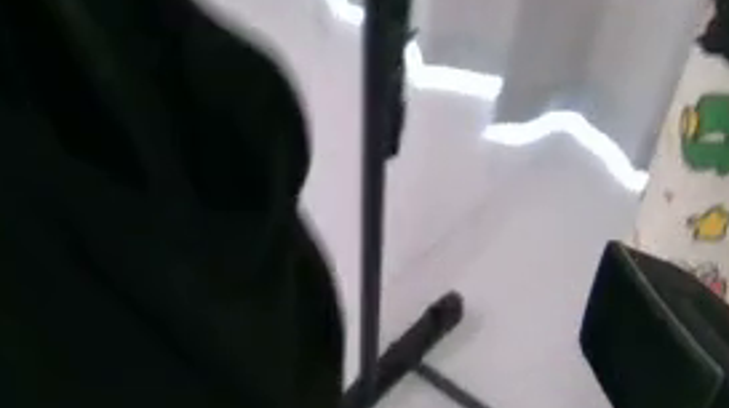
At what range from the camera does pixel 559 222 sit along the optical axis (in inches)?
54.16

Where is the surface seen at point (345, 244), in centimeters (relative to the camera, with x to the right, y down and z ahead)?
(-3.2, 6.2, 136.3)

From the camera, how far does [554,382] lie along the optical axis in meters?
1.211

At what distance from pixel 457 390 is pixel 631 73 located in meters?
0.555

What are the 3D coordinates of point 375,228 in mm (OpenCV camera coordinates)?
(9, 26, 944)

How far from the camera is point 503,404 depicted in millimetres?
1192

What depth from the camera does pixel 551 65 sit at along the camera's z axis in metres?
1.463

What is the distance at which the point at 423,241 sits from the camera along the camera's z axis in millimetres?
1363

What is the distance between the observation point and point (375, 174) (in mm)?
893

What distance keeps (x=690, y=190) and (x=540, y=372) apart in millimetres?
752

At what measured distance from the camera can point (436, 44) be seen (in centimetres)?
160.4

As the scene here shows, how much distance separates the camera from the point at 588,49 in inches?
56.33

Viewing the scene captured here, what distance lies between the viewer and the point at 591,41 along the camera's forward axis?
142.3 cm

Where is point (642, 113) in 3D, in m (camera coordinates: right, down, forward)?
(0.410, -0.133, 1.417)
